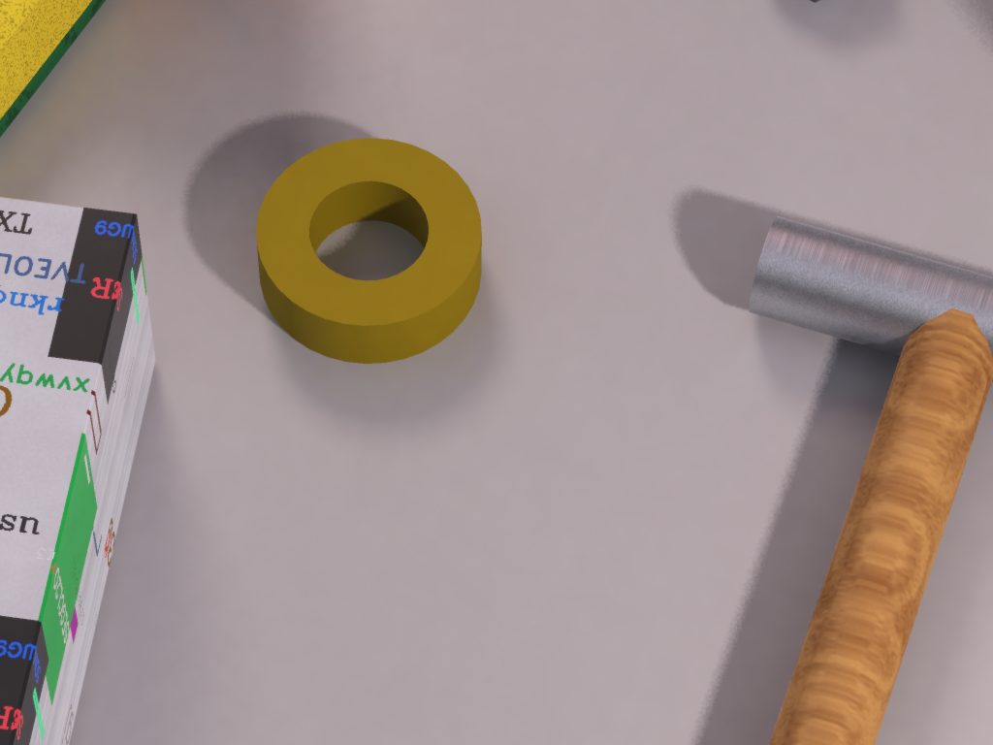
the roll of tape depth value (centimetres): 104
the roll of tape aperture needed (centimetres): 6
